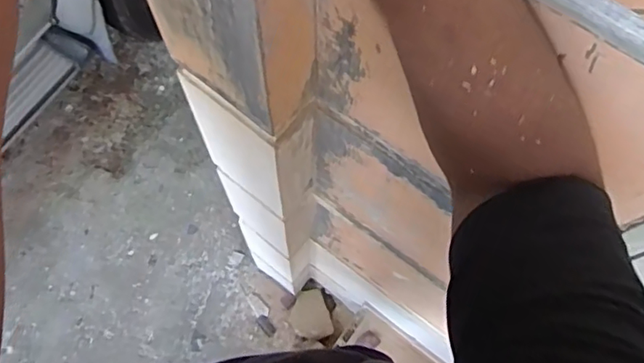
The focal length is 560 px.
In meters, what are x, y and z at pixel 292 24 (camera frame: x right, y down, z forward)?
(-0.025, -0.137, 0.490)

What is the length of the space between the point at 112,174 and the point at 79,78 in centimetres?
43.0

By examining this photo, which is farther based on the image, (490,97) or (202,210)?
(202,210)

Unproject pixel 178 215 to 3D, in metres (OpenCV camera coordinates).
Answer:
(-0.517, 0.124, 2.008)

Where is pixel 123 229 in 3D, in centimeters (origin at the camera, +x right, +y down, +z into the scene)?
(-71.4, 17.3, 199.8)

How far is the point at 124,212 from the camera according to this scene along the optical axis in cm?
200.9

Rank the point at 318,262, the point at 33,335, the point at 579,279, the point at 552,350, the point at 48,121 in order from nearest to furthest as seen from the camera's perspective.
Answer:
the point at 552,350 → the point at 579,279 → the point at 318,262 → the point at 33,335 → the point at 48,121

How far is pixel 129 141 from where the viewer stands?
2.084 metres

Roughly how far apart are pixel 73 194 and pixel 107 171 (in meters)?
0.145

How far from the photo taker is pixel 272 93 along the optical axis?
557 mm

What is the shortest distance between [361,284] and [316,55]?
3.532 ft

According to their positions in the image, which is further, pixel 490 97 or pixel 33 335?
pixel 33 335

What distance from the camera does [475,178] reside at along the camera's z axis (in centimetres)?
35.9

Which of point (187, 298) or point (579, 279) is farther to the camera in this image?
point (187, 298)

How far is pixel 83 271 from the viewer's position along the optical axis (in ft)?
6.396

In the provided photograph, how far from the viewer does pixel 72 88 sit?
7.119ft

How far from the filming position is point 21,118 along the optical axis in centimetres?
172.7

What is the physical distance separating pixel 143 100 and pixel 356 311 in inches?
44.38

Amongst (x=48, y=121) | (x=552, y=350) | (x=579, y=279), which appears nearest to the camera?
(x=552, y=350)

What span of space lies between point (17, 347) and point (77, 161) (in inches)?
26.54

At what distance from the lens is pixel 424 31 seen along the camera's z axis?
299 mm

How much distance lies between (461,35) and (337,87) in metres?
0.314

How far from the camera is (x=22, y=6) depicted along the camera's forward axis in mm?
1461
